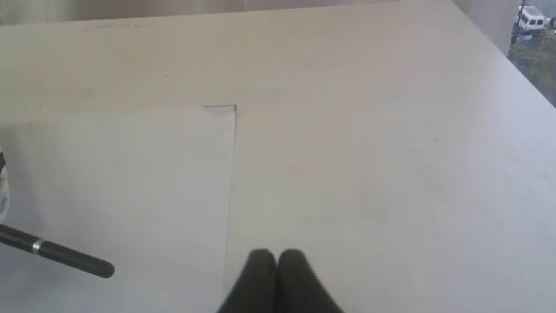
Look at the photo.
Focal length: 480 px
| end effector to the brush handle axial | 14.9 centimeters |
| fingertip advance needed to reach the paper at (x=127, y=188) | 26.2 centimeters |
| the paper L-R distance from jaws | Left: 11.4 centimeters |
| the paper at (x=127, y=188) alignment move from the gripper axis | Left: 11.4 centimeters, down: 8.7 centimeters |
